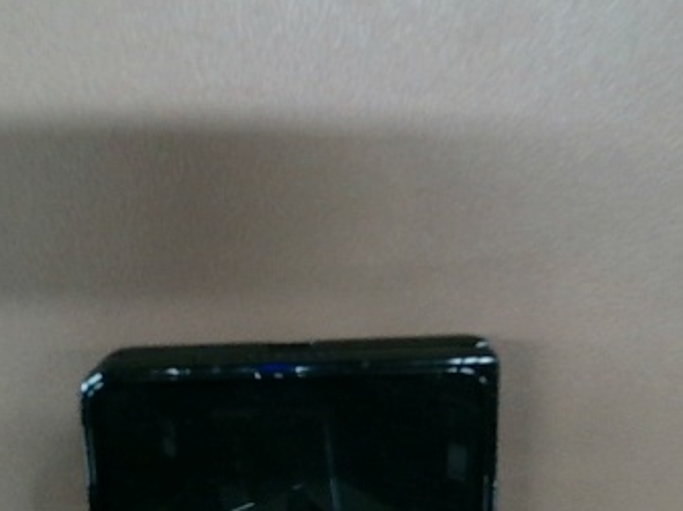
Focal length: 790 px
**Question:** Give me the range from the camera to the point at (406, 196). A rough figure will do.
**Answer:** Maybe 0.13 metres.

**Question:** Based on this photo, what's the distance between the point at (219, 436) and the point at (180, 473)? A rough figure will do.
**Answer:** Best guess: 0.01 metres.

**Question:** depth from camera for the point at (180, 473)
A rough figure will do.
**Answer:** 0.13 metres.

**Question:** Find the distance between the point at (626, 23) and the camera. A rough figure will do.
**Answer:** Roughly 0.13 metres from the viewpoint.

